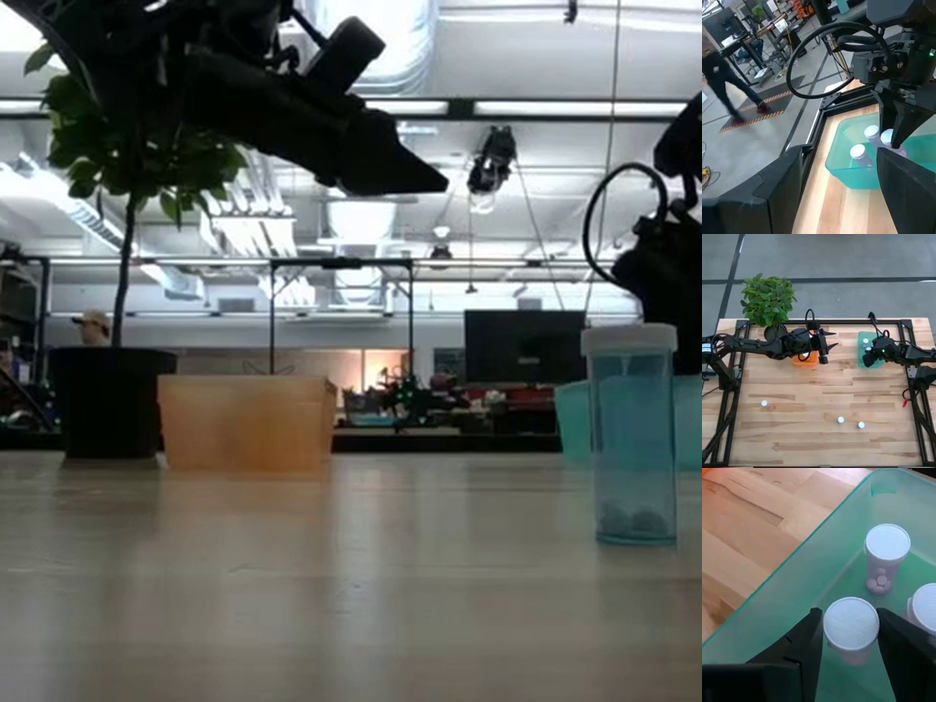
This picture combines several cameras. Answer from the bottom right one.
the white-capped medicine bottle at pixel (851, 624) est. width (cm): 2.6
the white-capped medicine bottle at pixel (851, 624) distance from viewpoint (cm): 9.6
